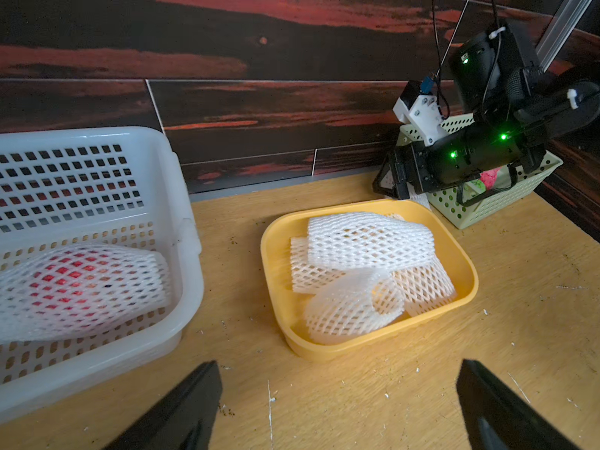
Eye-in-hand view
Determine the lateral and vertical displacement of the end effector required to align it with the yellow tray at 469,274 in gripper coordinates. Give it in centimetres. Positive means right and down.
+16.3, +9.6
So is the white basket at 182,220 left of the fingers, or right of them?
left
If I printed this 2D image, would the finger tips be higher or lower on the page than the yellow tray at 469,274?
lower
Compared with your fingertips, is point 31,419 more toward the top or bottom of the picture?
bottom
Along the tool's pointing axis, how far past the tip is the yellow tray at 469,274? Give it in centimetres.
19.0
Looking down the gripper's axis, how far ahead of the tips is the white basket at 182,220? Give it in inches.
5.7
